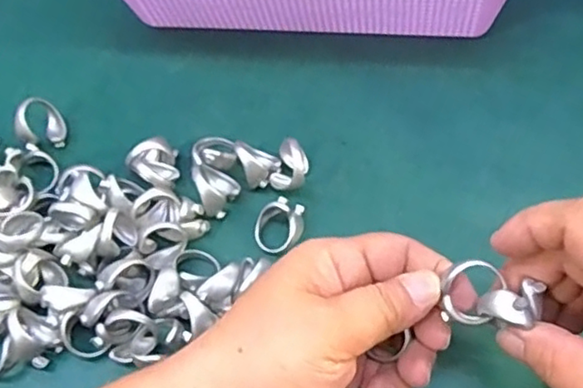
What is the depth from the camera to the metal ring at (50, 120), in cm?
36.1
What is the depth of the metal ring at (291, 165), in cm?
34.0
